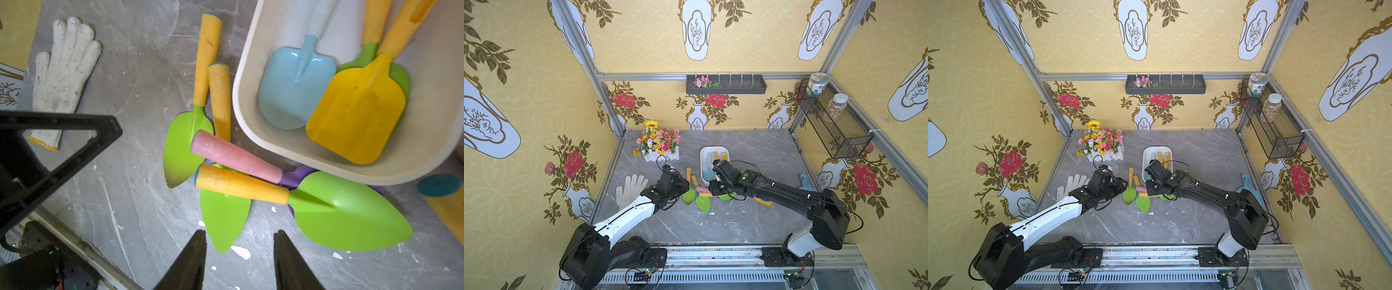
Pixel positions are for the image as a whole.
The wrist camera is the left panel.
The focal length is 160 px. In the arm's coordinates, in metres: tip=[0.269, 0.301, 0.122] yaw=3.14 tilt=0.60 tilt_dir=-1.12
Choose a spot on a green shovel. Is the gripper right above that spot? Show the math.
Green shovel: pixel (314, 203)
Spot straight below the gripper: (258, 201)
Offset right in the image ≈ 0.058 m
Offset up in the image ≈ -0.003 m
Image right, in the arm's axes = (cos(yaw), sin(yaw)) = (cos(3.14), sin(3.14)) = (-1.000, 0.002)
Image up, in the arm's axes = (-sin(yaw), cos(yaw)) = (-0.002, -1.000)
Move = offset right · image right + offset up · image up = 0.058 · (-1.000, 0.002) + (-0.003) · (-0.002, -1.000) = (-0.058, 0.003) m
Target = tip + move = (0.269, 0.301) + (-0.058, 0.003) = (0.211, 0.304) m
Length of the move = √((-0.058)² + 0.003²) = 0.058 m
Lined up (within 0.02 m)? 0.058 ≥ 0.02, so no
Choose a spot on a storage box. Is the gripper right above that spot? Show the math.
Storage box: pixel (247, 100)
Spot straight below the gripper: (258, 201)
Offset right in the image ≈ -0.009 m
Offset up in the image ≈ 0.100 m
Image right, in the arm's axes = (cos(yaw), sin(yaw)) = (cos(3.14), sin(3.14)) = (-1.000, 0.002)
Image up, in the arm's axes = (-sin(yaw), cos(yaw)) = (-0.002, -1.000)
Move = offset right · image right + offset up · image up = -0.009 · (-1.000, 0.002) + 0.100 · (-0.002, -1.000) = (0.009, -0.100) m
Target = tip + move = (0.269, 0.301) + (0.009, -0.100) = (0.278, 0.201) m
Length of the move = √(0.009² + (-0.100)²) = 0.100 m
Lined up (within 0.02 m)? 0.100 ≥ 0.02, so no
